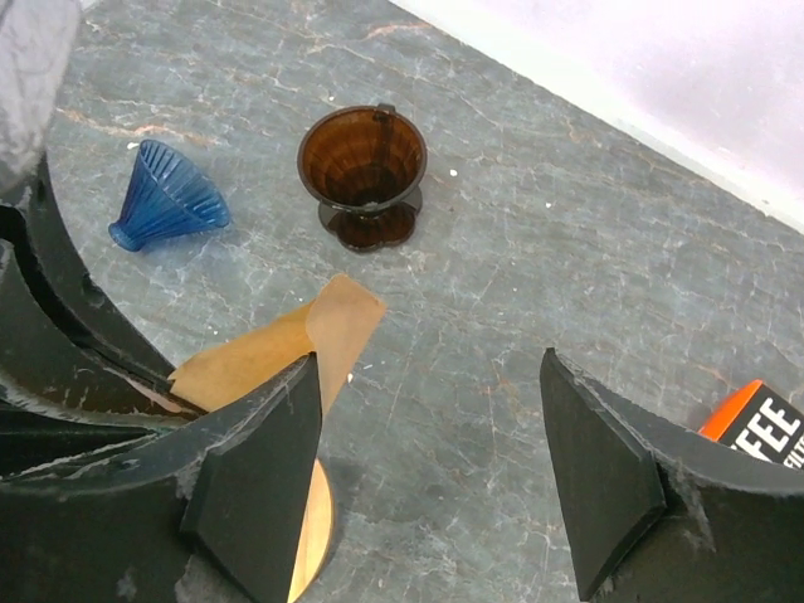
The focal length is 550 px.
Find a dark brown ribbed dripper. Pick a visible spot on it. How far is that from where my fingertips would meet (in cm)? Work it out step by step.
Where the fingertips would meet: pixel (432, 365), depth: about 15.0 cm
Dark brown ribbed dripper: pixel (360, 163), depth: about 49.6 cm
Ahead = object depth - fingertip depth = 49.6 - 15.0 = 34.6 cm
Right of the fingertips: about -6.9 cm
Down from the fingertips: about -14.5 cm
Total distance = sqrt(ahead^2 + right^2 + down^2) = sqrt(34.6^2 + (-6.9)^2 + (-14.5)^2) = 38.1 cm
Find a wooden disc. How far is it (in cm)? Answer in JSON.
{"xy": [316, 534], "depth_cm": 31.8}
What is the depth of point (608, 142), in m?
0.556
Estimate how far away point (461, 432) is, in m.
0.442
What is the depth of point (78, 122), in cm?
55.3
